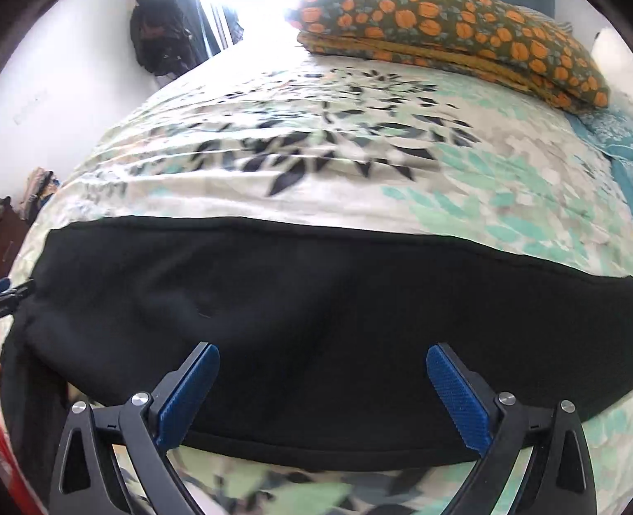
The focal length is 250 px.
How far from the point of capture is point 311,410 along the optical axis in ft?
0.417

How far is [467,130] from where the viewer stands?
28.8 centimetres

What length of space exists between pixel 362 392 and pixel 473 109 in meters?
0.466

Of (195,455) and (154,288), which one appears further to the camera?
(154,288)

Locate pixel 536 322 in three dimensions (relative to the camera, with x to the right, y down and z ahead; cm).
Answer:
(16.4, 4.6, 13.1)

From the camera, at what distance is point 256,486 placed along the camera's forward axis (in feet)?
0.328

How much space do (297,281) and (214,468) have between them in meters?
0.140

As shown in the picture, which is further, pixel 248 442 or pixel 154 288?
pixel 154 288

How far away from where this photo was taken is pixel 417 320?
15.0 cm

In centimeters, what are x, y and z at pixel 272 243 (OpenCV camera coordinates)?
(-3.3, -1.1, 19.2)

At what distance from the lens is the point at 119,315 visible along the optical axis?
17.2 cm

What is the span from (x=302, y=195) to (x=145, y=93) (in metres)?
2.558

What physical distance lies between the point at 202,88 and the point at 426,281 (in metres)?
0.728

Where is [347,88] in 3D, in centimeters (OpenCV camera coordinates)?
(5.6, -31.3, 39.1)

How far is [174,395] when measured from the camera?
6.7 cm

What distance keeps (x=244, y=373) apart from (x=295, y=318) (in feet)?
0.160

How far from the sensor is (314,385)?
0.135 m

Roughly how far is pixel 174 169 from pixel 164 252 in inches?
6.00

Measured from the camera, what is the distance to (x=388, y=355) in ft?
0.461

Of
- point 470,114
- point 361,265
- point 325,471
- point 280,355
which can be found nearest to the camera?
point 325,471

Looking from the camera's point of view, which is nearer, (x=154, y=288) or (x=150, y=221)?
(x=154, y=288)

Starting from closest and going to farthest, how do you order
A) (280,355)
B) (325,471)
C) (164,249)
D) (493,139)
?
(325,471) → (280,355) → (164,249) → (493,139)

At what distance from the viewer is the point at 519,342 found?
0.127 m
